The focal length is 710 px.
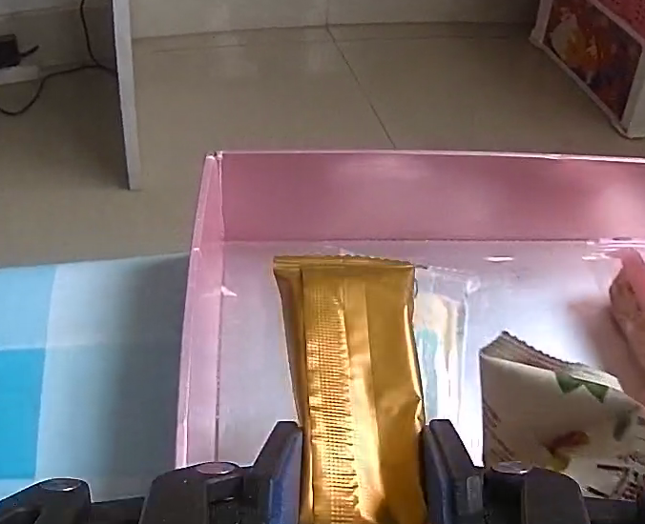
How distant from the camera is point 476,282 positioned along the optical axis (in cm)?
27.6

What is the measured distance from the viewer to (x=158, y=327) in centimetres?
25.7

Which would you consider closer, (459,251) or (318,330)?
(318,330)

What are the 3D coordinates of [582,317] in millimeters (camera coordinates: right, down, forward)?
(102, 22, 267)

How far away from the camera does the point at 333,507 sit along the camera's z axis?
129 mm

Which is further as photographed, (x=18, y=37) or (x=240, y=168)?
(x=18, y=37)

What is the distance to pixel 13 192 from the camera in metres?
0.793

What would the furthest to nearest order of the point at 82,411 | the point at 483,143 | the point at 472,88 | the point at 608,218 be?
the point at 472,88
the point at 483,143
the point at 608,218
the point at 82,411

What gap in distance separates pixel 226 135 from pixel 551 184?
0.681m

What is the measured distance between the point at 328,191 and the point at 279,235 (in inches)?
1.11

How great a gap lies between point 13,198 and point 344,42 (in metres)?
0.594

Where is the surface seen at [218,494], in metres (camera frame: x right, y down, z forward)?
(-0.016, 0.034, 0.100)

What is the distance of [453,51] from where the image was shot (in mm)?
1135

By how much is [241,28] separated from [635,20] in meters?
0.621

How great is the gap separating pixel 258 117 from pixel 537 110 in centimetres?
41.9

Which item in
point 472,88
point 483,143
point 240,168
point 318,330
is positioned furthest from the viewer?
point 472,88

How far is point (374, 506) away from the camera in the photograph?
0.424 ft

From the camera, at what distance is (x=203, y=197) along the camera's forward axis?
24.5 cm

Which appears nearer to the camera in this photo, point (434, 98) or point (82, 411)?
point (82, 411)

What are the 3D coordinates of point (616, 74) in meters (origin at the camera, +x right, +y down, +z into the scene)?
(0.440, -0.285, 0.984)

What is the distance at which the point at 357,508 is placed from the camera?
129 mm

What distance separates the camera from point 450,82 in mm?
1061

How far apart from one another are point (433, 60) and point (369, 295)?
1.014m
